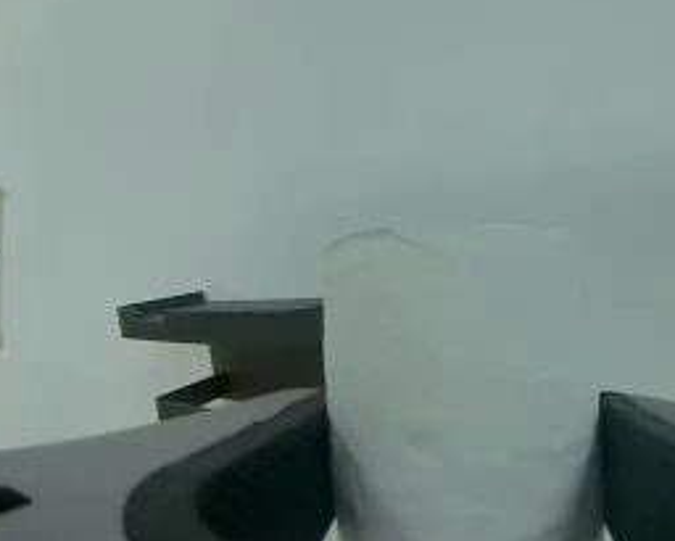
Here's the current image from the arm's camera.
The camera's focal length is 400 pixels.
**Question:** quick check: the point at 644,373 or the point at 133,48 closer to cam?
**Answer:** point at 644,373

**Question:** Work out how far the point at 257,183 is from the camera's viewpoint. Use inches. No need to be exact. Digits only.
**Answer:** 13

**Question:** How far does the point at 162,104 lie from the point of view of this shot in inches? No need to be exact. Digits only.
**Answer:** 15

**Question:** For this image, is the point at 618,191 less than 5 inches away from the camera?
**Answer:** no

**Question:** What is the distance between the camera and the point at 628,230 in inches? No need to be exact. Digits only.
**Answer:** 8

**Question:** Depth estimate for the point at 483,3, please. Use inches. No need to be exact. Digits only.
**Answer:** 9

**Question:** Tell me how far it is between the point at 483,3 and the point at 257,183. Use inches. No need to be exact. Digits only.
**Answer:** 9

